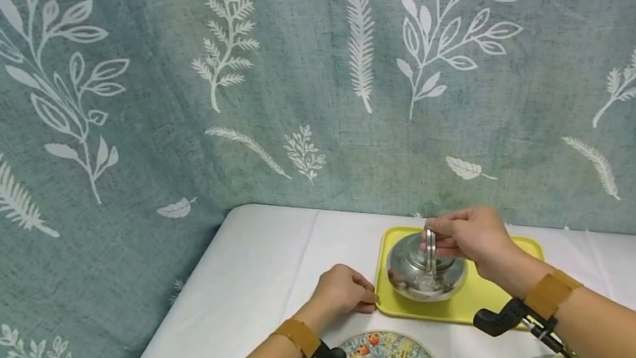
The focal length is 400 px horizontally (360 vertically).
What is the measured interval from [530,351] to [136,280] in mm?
619

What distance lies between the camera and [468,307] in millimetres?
631

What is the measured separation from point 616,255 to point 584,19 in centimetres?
50.0

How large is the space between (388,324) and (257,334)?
21.2 centimetres

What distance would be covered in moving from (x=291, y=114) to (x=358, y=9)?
231 millimetres

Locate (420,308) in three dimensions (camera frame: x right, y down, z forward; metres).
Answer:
(0.170, 0.240, 0.639)

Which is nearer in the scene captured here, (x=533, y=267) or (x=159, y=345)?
(x=533, y=267)

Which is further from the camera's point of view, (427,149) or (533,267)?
(427,149)

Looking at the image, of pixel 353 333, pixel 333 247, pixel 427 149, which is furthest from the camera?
pixel 333 247

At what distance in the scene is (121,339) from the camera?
24.39 inches

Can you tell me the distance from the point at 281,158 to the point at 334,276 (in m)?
0.301

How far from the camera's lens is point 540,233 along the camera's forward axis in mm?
770

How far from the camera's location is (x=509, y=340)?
1.904 feet

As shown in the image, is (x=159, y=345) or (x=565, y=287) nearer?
(x=565, y=287)

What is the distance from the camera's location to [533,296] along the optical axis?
1.241 ft

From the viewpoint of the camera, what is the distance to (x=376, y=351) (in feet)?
1.943

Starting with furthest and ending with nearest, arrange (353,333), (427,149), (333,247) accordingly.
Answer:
(333,247), (427,149), (353,333)

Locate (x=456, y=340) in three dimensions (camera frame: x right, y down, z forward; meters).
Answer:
(0.217, 0.282, 0.592)

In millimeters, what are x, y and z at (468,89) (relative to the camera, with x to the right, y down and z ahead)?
(232, -154, 609)

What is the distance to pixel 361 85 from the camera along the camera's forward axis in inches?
25.78

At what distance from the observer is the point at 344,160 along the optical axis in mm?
768

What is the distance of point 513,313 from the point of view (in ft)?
1.323

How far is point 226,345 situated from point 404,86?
1.732 ft
